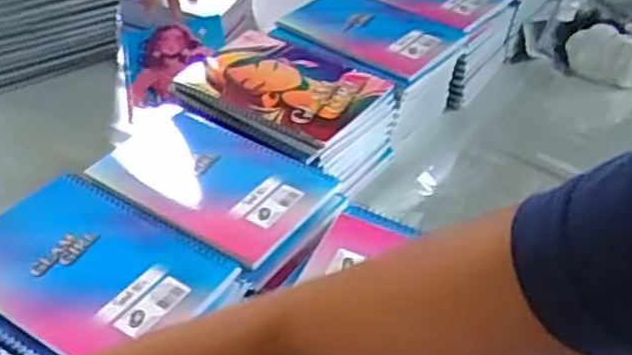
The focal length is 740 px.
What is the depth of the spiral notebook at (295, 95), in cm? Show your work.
Endpoints: (172, 85), (391, 93)
Actual size ≈ 24.5 cm
Size in pixels = sqrt((391 - 172)^2 + (93 - 85)^2) = 219 px
Depth = focal length * actual size / size in pixels = 740 * 24.5 / 219 = 82.8 cm
